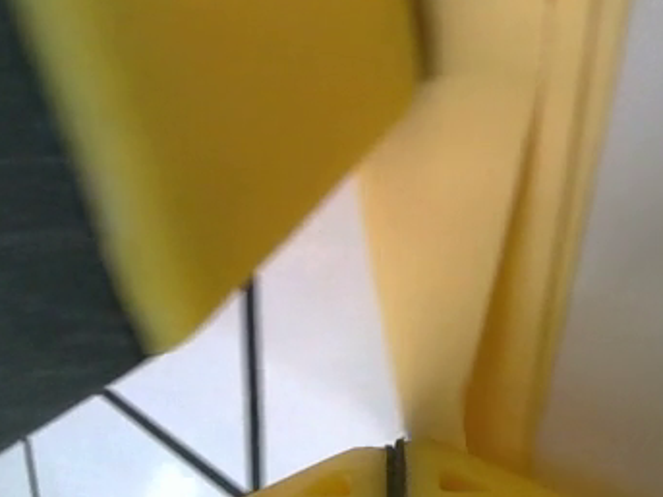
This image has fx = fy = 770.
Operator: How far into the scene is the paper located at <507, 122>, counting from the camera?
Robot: around 7.7 centimeters
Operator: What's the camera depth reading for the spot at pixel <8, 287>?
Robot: around 6.3 centimeters
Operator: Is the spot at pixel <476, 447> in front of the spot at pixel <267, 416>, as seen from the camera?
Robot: yes
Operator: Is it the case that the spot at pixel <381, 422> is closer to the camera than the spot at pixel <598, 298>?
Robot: no
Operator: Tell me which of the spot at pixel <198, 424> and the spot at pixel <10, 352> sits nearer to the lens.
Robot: the spot at pixel <10, 352>
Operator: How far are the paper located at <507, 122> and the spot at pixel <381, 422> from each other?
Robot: around 4.8 centimeters
